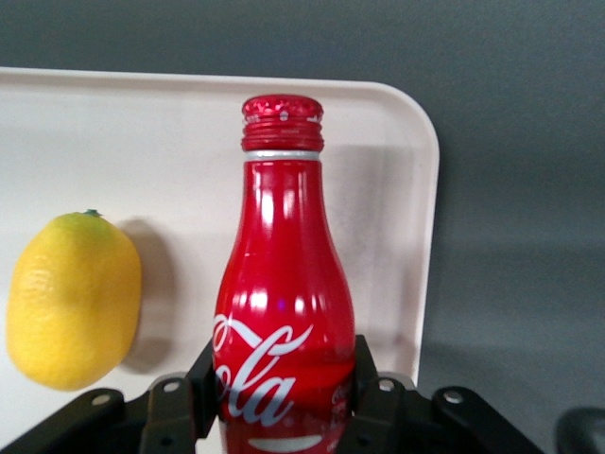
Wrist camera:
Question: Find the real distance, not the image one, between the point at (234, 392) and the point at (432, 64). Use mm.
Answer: Roughly 173 mm in a straight line.

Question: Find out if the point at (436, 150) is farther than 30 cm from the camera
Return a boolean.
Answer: false

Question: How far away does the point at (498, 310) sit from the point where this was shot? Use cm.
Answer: Maybe 17.9 cm.

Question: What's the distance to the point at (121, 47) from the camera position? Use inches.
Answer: I'd estimate 7.9 in.

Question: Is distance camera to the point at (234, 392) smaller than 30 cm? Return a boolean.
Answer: true

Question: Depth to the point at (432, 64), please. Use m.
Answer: The depth is 0.182 m.

